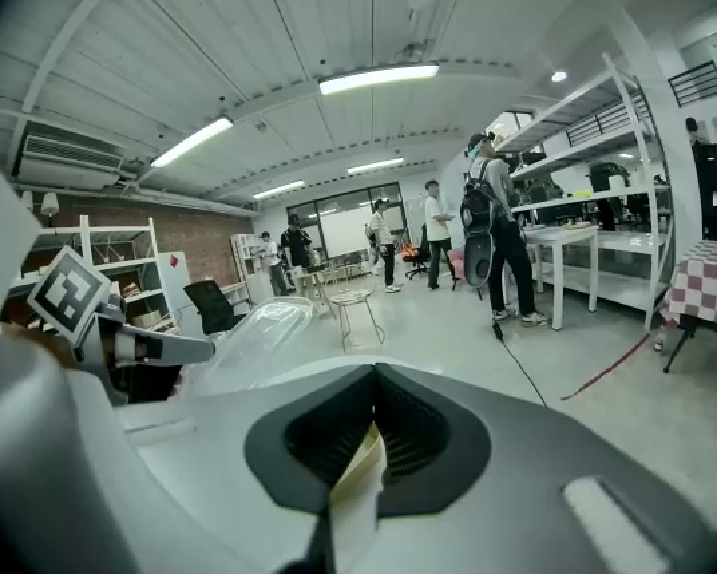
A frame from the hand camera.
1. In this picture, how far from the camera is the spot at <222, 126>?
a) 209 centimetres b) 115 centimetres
a) 209 centimetres
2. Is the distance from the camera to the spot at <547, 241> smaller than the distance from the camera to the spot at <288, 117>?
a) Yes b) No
a) Yes
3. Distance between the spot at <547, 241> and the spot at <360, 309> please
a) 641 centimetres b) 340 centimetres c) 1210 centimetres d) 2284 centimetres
b) 340 centimetres
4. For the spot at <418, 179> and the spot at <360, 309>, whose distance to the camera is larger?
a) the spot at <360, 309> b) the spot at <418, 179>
b) the spot at <418, 179>
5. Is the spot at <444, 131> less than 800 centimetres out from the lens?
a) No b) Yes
b) Yes
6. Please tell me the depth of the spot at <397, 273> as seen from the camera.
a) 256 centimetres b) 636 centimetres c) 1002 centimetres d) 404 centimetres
b) 636 centimetres
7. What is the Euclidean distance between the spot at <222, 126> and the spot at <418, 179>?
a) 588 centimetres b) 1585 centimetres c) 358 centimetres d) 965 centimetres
a) 588 centimetres
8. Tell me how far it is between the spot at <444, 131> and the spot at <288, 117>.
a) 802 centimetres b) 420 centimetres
b) 420 centimetres
